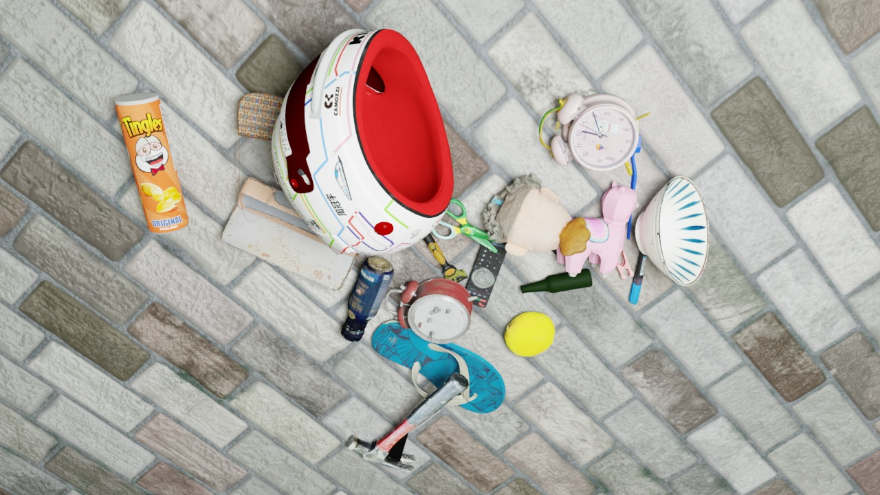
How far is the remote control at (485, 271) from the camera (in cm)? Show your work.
Opposite edges: (496, 243), (473, 304)
True size across the view ≈ 11.4 cm
Apparent size = √((496 - 473)² + (304 - 243)²) = 65 px
Focal length ≈ 630 px
Depth = focal length · true size / apparent size = 630 · 11.4 / 65 = 110.5 cm
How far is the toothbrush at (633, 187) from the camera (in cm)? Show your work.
Opposite edges: (639, 137), (627, 239)
True size across the view ≈ 17.0 cm
Apparent size = √((639 - 627)² + (239 - 137)²) = 103 px
Depth = focal length · true size / apparent size = 630 · 17.0 / 103 = 104.0 cm
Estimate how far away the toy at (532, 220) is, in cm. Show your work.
Opposite edges: (497, 193), (557, 248)
True size across the view ≈ 13.0 cm
Apparent size = √((557 - 497)² + (248 - 193)²) = 81 px
Depth = focal length · true size / apparent size = 630 · 13.0 / 81 = 101.1 cm
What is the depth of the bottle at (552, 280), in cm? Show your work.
Opposite edges: (520, 289), (591, 277)
True size across the view ≈ 12.8 cm
Apparent size = √((591 - 520)² + (289 - 277)²) = 72 px
Depth = focal length · true size / apparent size = 630 · 12.8 / 72 = 112.0 cm
